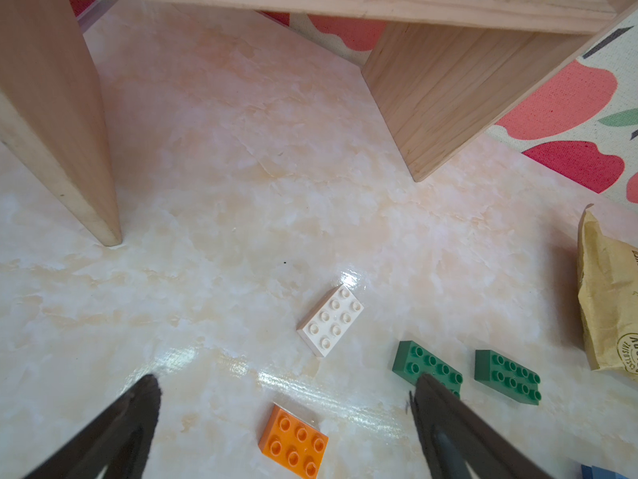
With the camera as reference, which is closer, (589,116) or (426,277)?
(426,277)

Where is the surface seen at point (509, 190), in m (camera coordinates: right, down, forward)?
(0.306, -0.076, 0.475)

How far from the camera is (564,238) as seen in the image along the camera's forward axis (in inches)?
18.88

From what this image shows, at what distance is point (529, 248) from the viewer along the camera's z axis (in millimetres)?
440

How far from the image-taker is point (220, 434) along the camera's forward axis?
215mm

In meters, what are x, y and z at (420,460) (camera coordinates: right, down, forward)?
(0.094, 0.197, 0.271)

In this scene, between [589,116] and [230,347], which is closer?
[230,347]

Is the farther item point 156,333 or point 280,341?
point 280,341

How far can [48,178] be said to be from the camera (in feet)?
0.442

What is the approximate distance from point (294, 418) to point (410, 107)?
376 millimetres

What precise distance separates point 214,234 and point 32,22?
7.20 inches

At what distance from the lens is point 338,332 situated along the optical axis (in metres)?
0.261

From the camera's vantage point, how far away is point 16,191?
21.2 cm

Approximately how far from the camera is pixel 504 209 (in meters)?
0.452

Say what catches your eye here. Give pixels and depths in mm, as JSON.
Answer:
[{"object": "white two-by-four brick", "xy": [330, 319], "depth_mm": 264}, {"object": "dark green two-by-four brick", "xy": [424, 364], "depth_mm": 287}]

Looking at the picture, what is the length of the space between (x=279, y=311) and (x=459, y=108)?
0.972 ft

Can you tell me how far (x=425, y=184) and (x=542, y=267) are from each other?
208 millimetres

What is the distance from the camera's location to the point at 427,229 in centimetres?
37.9
